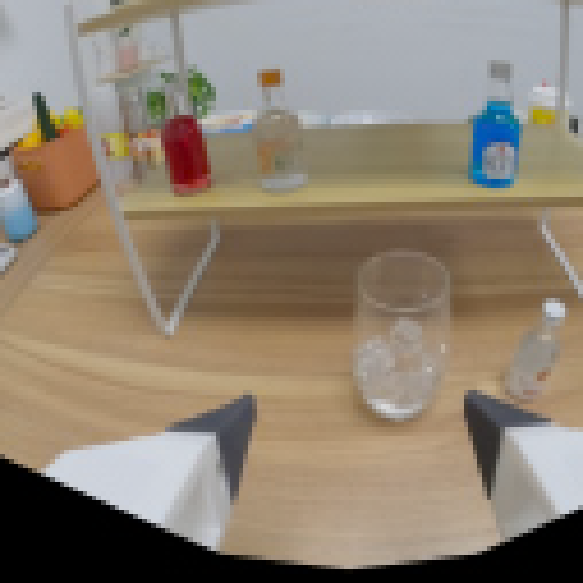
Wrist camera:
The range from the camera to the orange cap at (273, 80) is 27.0 cm.
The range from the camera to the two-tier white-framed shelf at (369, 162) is 34.8 cm.
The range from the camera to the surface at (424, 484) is 27.1 cm.
